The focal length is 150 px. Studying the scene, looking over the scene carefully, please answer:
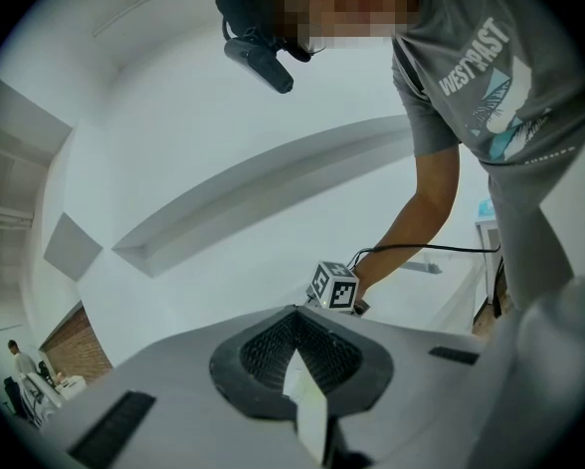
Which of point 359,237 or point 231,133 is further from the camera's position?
point 359,237

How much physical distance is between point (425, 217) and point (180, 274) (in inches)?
31.19

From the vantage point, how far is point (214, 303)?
527 millimetres

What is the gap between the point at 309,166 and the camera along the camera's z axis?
570 mm

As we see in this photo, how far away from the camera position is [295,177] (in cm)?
56.6

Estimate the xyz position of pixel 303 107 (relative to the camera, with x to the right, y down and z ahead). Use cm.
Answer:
(3.5, -40.9, 39.2)

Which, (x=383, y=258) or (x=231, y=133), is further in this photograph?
(x=231, y=133)

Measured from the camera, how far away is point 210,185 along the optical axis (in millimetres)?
420

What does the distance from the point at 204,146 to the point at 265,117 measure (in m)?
0.205

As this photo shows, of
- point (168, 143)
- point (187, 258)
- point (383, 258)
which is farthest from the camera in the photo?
point (187, 258)

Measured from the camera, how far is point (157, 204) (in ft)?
1.202

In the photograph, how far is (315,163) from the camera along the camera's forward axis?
1.876ft

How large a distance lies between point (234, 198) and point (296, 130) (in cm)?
32.9

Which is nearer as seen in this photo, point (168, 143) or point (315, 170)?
point (168, 143)

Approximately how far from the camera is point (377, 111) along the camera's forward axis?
415 mm

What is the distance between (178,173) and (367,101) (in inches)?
27.51

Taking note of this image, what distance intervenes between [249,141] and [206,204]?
29.1 centimetres

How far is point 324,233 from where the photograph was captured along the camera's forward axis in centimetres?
57.0

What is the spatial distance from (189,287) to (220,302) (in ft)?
0.463

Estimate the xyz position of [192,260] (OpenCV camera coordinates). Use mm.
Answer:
(-392, 103, 525)

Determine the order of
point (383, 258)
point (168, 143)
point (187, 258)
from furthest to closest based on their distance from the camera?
1. point (187, 258)
2. point (168, 143)
3. point (383, 258)

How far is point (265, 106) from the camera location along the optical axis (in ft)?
1.247

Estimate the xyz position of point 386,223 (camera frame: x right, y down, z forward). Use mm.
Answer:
(414, -47, 594)
